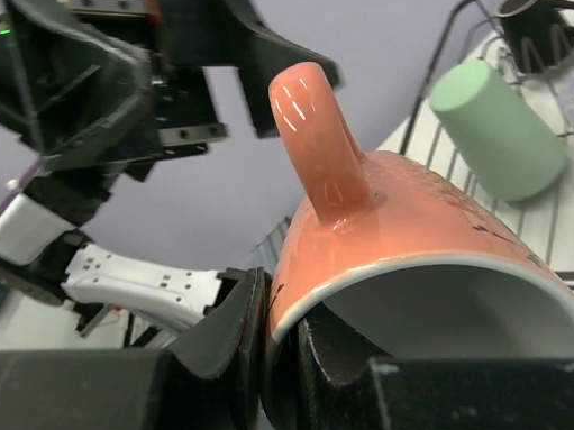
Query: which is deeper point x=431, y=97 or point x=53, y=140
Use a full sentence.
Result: Comparing how far point x=431, y=97 and point x=53, y=140 are from the camera, the farther is point x=431, y=97.
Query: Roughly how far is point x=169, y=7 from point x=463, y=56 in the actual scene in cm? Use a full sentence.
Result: The real-world distance between point x=169, y=7 and point x=463, y=56 is approximately 59.3 cm.
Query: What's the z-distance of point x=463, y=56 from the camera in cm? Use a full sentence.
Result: The depth of point x=463, y=56 is 71.3 cm.
